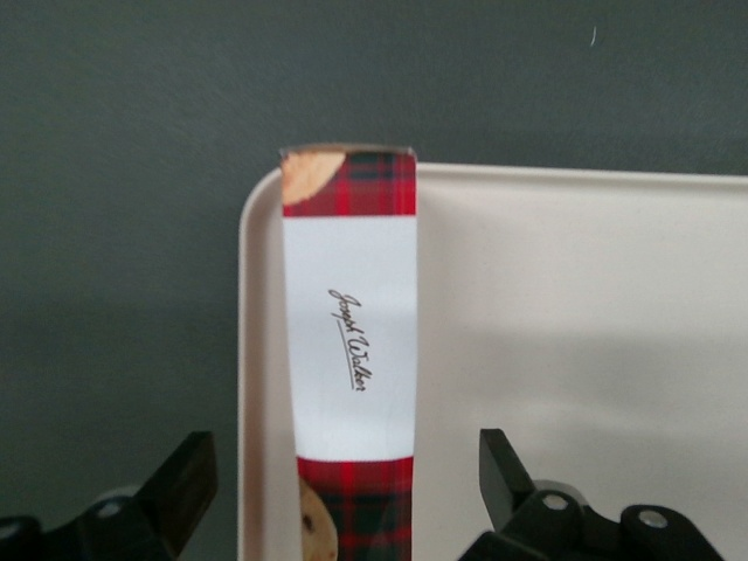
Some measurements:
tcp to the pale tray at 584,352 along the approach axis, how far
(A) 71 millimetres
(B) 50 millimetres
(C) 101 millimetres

B

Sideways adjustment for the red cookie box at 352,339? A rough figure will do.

right 5 millimetres

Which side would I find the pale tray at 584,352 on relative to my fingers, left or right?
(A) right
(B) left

A

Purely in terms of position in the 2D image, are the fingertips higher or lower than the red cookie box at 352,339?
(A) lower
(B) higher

A

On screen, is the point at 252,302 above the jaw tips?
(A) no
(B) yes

B

